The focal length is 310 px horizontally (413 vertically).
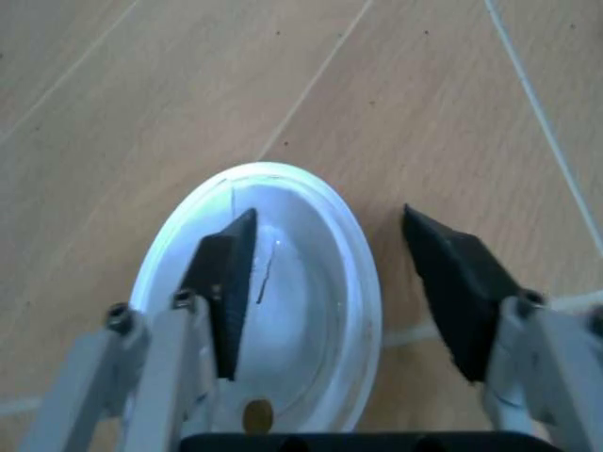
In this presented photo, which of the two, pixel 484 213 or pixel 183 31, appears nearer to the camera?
pixel 484 213

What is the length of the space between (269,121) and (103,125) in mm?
104

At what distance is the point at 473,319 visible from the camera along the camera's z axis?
3.76 inches

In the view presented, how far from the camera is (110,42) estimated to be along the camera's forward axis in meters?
0.202

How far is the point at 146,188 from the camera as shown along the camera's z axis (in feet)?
0.540

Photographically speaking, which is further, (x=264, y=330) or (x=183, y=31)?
(x=183, y=31)

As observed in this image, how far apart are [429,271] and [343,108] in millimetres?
80

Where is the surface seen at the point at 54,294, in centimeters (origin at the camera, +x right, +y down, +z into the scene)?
(-12.6, 2.6, 15.3)

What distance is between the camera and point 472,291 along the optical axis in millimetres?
96

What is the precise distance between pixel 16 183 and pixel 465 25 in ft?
0.888

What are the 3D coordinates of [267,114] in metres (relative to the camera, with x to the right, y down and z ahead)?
(-0.018, -0.047, 0.169)

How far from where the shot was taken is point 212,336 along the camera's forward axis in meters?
0.095

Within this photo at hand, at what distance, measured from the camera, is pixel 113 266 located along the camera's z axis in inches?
6.04

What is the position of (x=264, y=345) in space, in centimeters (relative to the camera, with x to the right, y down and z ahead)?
(-1.7, 4.2, 14.4)

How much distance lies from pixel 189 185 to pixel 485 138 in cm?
15.2

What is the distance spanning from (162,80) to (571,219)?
0.726ft

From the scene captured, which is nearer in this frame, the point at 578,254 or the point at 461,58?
the point at 578,254

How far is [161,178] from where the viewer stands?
6.51 inches

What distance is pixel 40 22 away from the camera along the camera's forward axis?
21.8 centimetres

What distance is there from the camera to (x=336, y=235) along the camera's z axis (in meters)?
0.133

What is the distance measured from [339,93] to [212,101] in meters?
0.074
